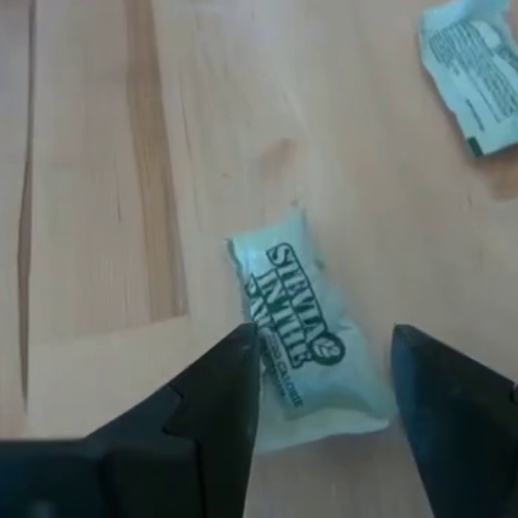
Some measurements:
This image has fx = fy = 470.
Distance from the end of the fingers to the pale green Stevia packet seen at (508, 105), please. Use centimetres. Just the number.
8.5
